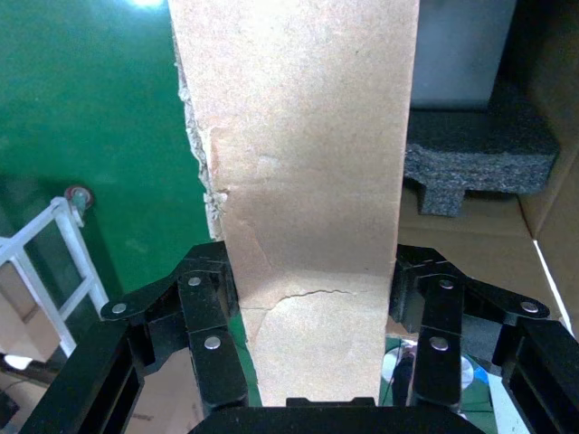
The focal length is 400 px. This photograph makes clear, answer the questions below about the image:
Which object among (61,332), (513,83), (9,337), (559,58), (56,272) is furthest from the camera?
(56,272)

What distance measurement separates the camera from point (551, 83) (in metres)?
0.410

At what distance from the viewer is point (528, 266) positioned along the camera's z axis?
0.385m

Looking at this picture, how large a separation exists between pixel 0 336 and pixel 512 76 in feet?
4.639

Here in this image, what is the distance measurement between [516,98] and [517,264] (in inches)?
8.22

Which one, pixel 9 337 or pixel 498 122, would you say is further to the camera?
pixel 9 337

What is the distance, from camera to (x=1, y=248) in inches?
45.98

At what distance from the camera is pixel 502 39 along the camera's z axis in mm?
411

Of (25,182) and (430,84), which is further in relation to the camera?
(25,182)

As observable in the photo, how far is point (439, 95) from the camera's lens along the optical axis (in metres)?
0.444

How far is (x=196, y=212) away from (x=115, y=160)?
0.348 metres

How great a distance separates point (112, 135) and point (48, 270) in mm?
878

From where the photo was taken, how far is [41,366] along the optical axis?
1.523 meters

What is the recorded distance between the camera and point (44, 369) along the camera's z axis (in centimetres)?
152.7

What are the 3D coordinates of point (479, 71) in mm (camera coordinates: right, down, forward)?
(204, -156, 428)

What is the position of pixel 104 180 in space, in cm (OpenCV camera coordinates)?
(-70.7, -14.0, 148.0)

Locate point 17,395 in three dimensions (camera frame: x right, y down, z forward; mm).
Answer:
(-1134, 746, 1583)

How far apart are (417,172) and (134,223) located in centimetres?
141.7

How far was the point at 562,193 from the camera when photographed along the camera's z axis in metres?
0.361

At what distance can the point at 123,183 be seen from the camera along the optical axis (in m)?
1.469

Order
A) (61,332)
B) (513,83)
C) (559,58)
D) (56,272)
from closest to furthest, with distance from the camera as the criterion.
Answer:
(559,58) < (513,83) < (61,332) < (56,272)

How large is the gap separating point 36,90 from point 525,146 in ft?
4.825

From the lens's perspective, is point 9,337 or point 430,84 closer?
point 430,84
